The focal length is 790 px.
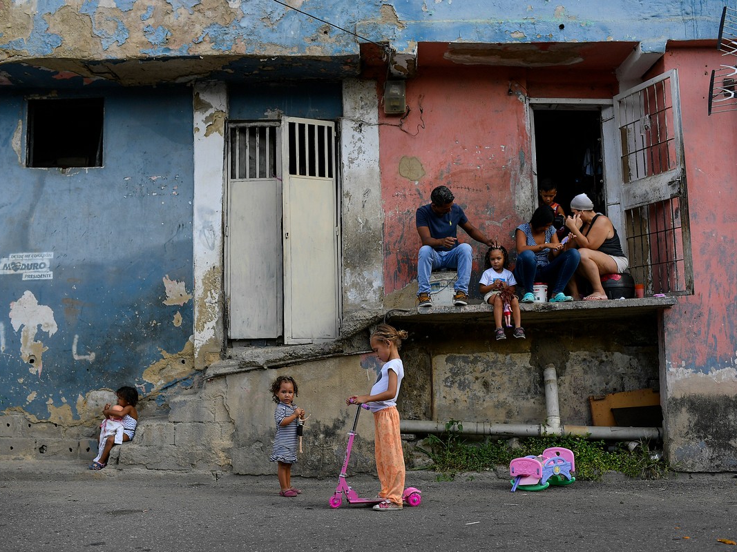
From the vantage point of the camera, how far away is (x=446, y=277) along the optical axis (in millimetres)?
7695

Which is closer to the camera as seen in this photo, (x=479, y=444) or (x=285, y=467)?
(x=285, y=467)

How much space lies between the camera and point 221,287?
27.2 feet

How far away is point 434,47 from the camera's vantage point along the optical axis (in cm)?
808

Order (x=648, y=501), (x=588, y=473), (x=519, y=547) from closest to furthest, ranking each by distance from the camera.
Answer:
1. (x=519, y=547)
2. (x=648, y=501)
3. (x=588, y=473)

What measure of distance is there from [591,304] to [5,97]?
6602 mm

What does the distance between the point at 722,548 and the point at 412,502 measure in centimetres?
227

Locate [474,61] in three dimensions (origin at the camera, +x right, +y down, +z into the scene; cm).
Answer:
(113, -229, 838)

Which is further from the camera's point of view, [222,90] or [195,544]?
[222,90]

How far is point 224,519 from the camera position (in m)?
5.53

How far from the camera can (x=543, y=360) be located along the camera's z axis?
27.1ft

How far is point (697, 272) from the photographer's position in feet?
25.6

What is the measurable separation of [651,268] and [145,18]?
19.1 feet

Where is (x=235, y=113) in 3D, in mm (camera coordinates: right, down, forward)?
(-1449, -1769, 8604)

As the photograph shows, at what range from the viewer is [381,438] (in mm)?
5843

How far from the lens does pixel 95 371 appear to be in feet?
27.2

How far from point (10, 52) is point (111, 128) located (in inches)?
47.7

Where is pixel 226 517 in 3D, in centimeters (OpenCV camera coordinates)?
(-101, 172, 562)

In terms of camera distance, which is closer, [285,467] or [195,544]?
[195,544]

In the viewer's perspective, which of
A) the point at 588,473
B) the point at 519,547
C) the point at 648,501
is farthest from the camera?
the point at 588,473

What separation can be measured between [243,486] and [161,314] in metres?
2.08

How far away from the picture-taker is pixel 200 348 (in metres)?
8.22

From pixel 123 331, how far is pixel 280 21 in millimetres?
3585
